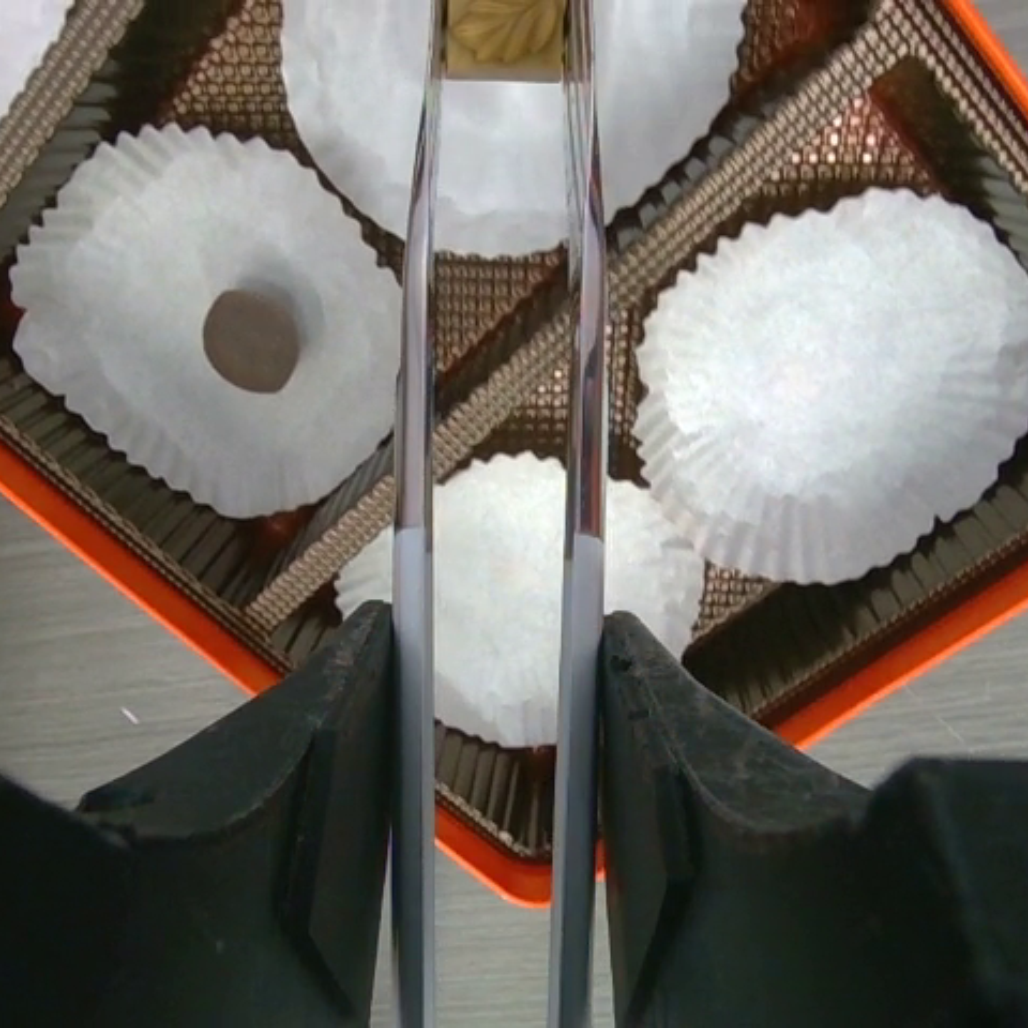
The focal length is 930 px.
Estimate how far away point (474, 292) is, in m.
0.218
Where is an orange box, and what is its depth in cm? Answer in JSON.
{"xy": [838, 91], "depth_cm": 16.6}
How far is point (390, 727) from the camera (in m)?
0.132
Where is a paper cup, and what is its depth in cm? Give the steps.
Pixel: (838, 354)
Opposite edges: (664, 506), (1009, 256)
Apparent size = sqrt((1009 - 664)^2 + (506 - 256)^2) = 426 px
Physical size: about 9.5 cm
Depth = focal length * physical size / apparent size = 930 * 9.5 / 426 = 20.7 cm
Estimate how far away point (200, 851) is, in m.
0.053
